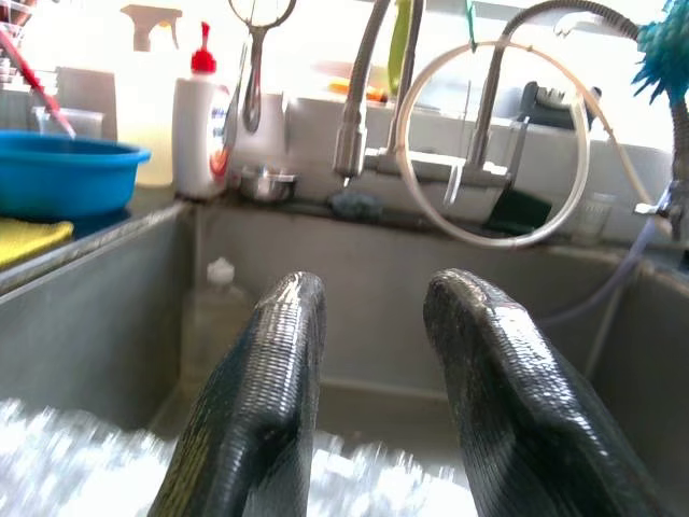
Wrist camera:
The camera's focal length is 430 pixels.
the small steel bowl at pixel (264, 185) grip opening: 2.5 inches
